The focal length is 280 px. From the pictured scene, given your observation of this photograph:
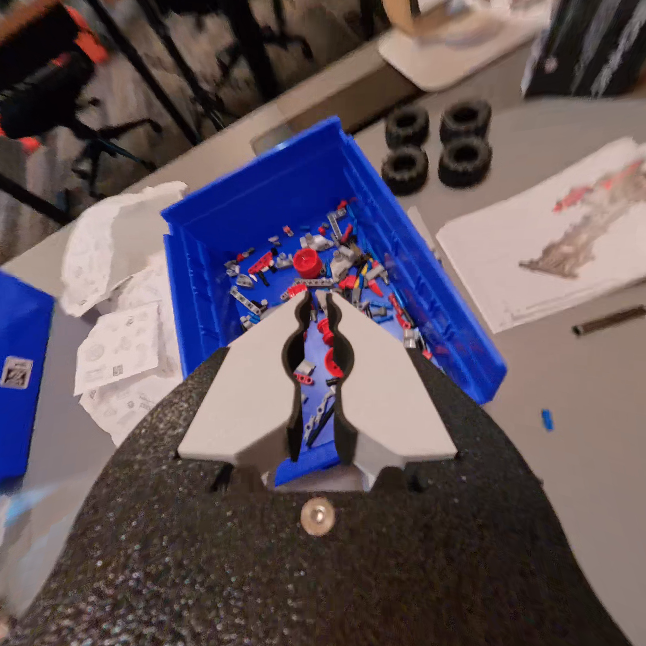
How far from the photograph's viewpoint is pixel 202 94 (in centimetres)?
129.0

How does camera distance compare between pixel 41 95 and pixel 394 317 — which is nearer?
pixel 394 317

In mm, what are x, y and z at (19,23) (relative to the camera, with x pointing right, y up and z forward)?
(-1024, 1012, 938)

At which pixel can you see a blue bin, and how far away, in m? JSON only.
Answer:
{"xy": [437, 298], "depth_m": 0.212}

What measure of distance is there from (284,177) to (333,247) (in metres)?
0.095

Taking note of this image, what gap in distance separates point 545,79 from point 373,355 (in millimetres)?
443

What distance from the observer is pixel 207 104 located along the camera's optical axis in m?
1.326

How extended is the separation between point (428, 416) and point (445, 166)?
338mm

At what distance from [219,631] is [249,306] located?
323 millimetres

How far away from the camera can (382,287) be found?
1.026 feet

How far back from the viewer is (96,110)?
89.36 inches

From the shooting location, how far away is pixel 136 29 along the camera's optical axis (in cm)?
257.5

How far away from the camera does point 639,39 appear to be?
270 mm

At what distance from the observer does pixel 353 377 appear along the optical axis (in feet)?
0.278

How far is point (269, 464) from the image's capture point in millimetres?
70

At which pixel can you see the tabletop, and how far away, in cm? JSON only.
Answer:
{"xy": [563, 388], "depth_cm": 24.0}

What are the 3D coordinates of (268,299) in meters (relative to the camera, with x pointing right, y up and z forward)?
(-0.067, 0.030, 0.347)

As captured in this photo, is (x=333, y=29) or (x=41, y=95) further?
(x=333, y=29)

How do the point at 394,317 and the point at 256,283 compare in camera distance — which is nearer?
the point at 394,317
